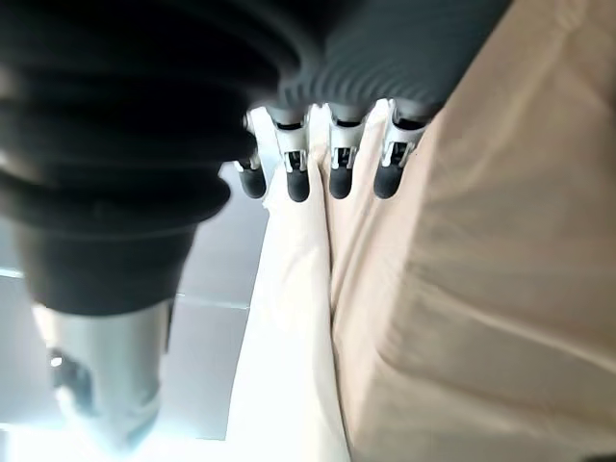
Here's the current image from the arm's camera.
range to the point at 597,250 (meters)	0.358
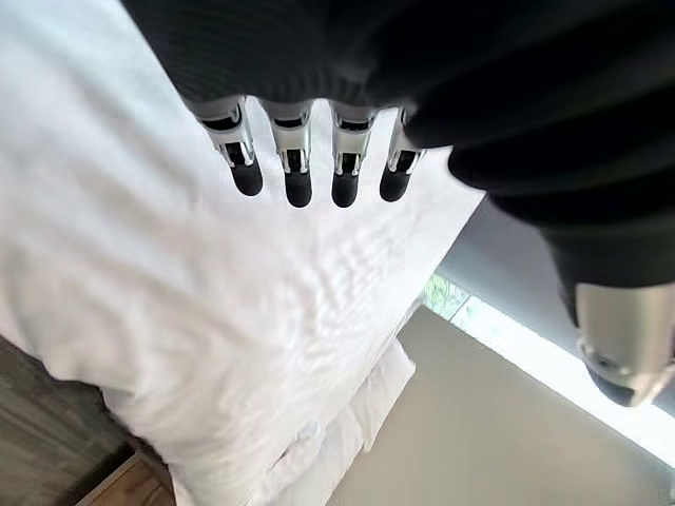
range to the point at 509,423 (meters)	1.805
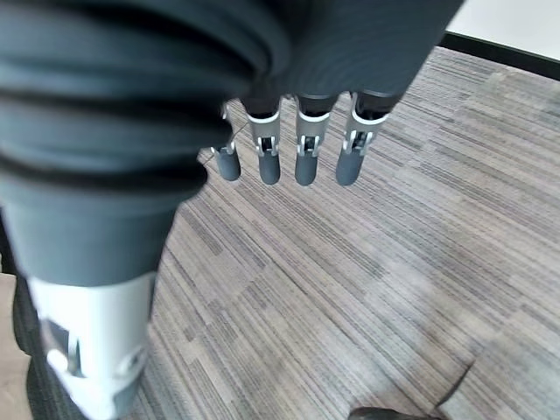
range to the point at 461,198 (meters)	0.586
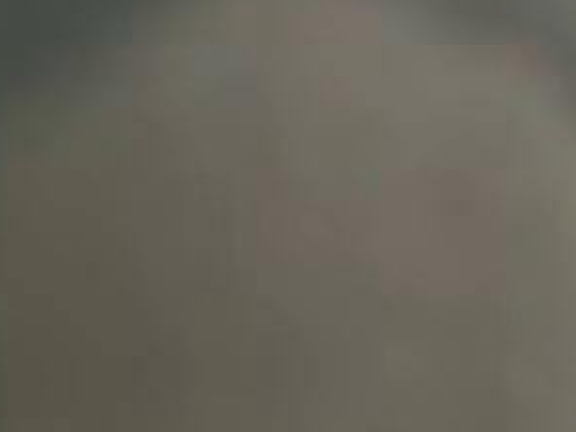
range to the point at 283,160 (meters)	0.069
